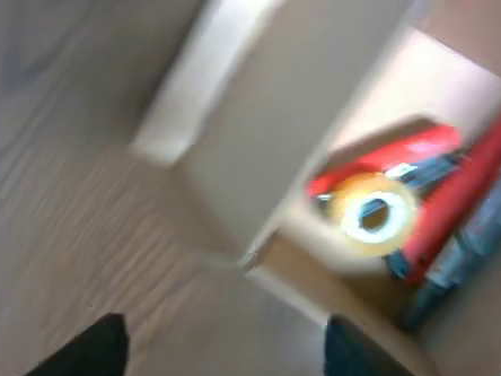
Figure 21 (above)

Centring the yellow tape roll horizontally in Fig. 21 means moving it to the left.
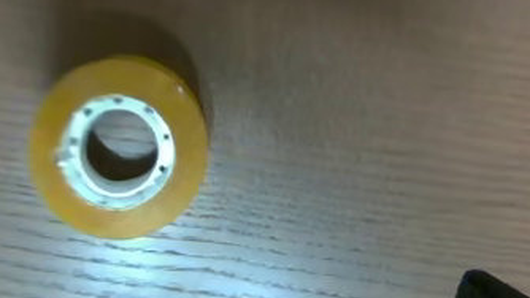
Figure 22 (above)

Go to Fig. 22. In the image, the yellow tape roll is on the left.
